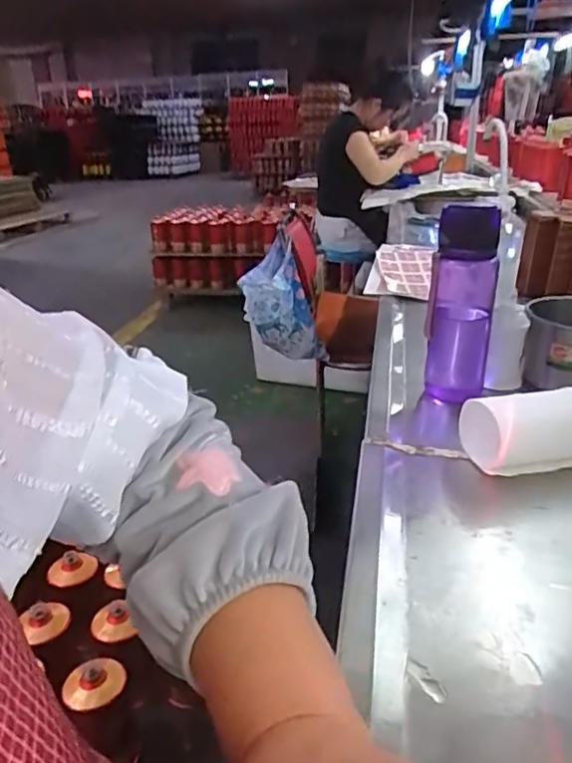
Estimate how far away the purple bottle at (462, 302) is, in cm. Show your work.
Edges: (475, 204), (450, 403)
Physical span ≈ 23.2 cm
Apparent span = √((475 - 450)² + (403 - 204)²) = 201 px
Focal length ≈ 590 px
Depth = focal length · physical span / apparent span = 590 · 23.2 / 201 = 68.1 cm
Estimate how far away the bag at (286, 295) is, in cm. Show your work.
Edges: (280, 226), (322, 359)
Physical span ≈ 34.6 cm
Apparent span = √((322 - 280)² + (359 - 226)²) = 139 px
Depth = focal length · physical span / apparent span = 590 · 34.6 / 139 = 146.9 cm
